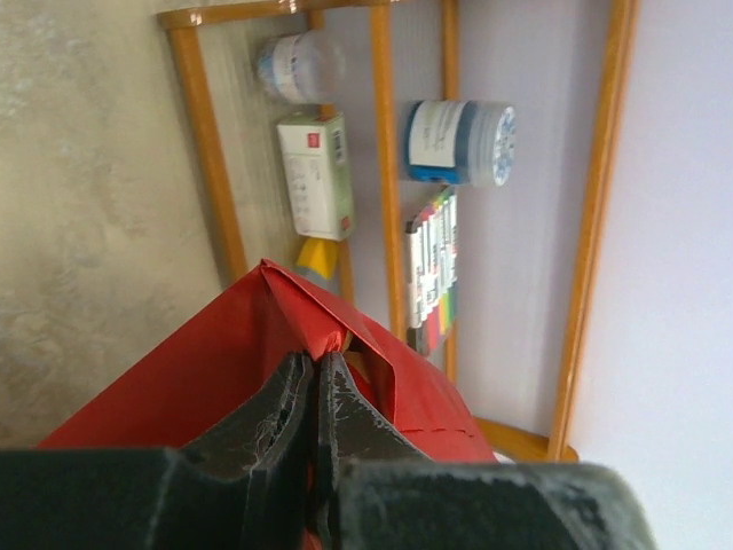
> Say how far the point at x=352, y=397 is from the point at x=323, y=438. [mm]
Around 22 millimeters, point to point.
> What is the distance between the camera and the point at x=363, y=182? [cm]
The camera is 53.5 centimeters from the point at x=363, y=182.
